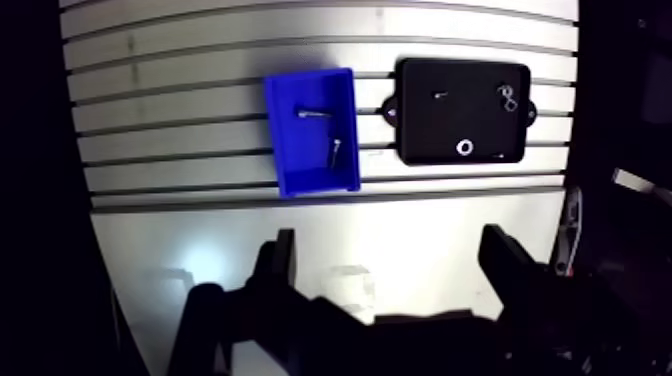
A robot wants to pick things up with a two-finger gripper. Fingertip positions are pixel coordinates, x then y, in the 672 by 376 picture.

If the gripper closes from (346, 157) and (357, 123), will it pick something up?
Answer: No

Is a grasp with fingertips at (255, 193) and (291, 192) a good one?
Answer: No

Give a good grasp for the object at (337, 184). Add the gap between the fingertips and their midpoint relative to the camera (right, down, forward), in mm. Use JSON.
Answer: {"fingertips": [[266, 140], [289, 137]], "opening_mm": 29, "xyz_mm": [-55, -67, 480]}

